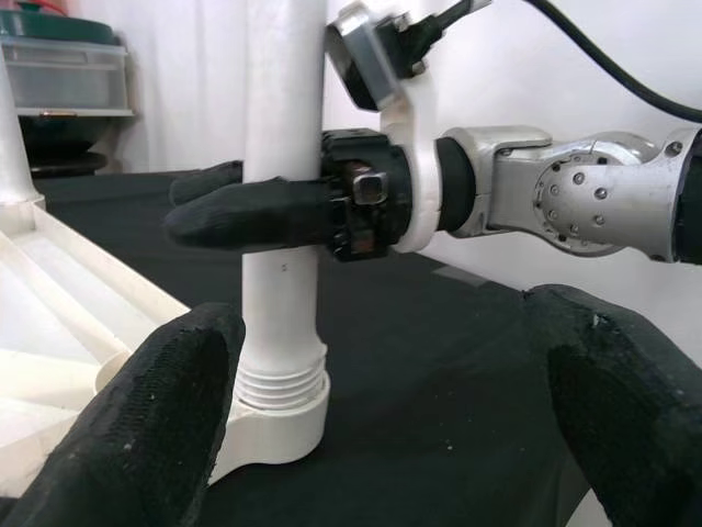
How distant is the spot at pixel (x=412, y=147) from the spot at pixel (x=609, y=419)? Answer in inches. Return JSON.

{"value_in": 6.1}

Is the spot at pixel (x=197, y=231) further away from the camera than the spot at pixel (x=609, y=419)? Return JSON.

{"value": true}

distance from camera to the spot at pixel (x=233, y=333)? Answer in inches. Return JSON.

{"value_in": 3.6}

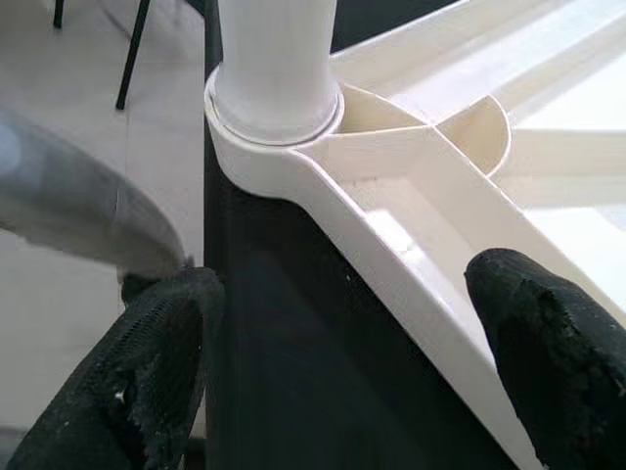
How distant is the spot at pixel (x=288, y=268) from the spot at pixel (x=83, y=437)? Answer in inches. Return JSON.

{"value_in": 6.4}

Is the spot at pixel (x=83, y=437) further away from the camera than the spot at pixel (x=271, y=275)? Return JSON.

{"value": false}

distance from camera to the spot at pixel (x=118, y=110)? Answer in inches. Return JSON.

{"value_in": 36.7}

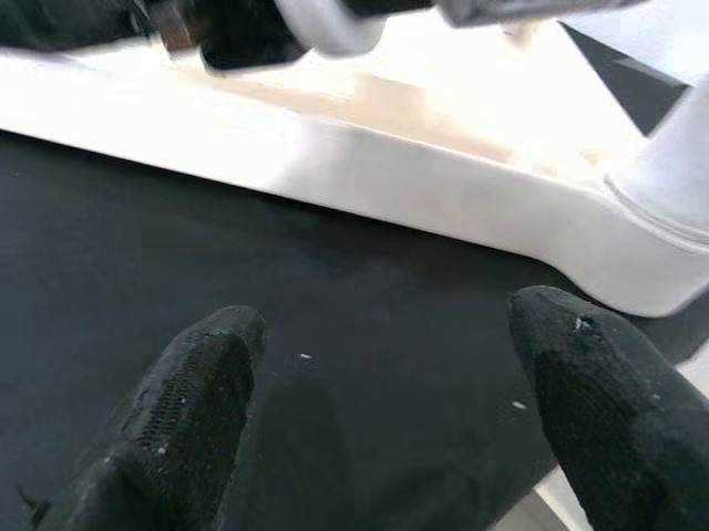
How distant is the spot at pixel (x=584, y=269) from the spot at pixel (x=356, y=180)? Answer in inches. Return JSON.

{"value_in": 4.6}

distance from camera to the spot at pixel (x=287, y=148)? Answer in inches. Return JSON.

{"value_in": 7.4}

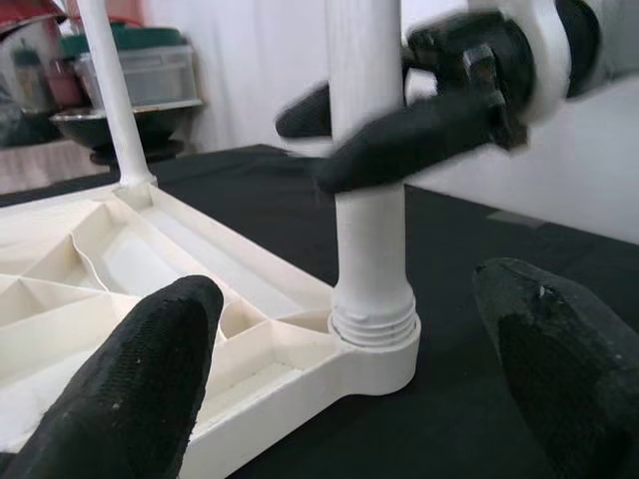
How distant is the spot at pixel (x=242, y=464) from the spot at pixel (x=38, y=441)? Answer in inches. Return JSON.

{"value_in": 7.6}

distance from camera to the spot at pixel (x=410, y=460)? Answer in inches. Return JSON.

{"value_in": 8.8}

